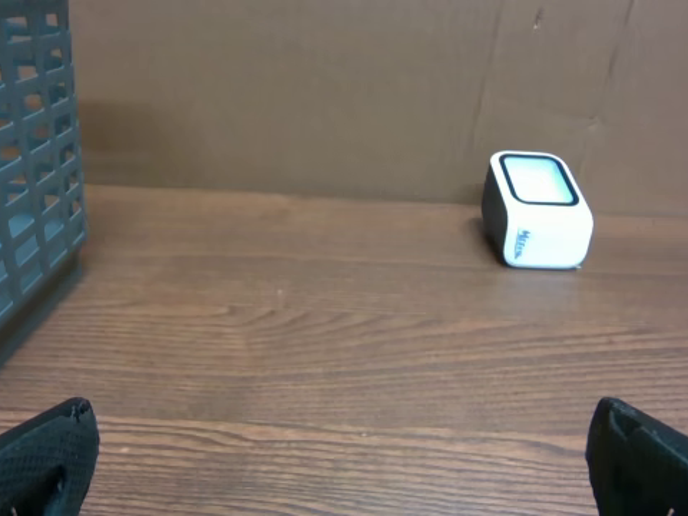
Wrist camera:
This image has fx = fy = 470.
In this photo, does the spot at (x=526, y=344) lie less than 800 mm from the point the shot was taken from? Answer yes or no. yes
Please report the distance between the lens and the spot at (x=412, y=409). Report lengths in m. approximately 0.318 m
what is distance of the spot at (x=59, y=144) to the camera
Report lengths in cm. approximately 34.1 cm
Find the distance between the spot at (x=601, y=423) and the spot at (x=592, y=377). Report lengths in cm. approximately 31.6 cm
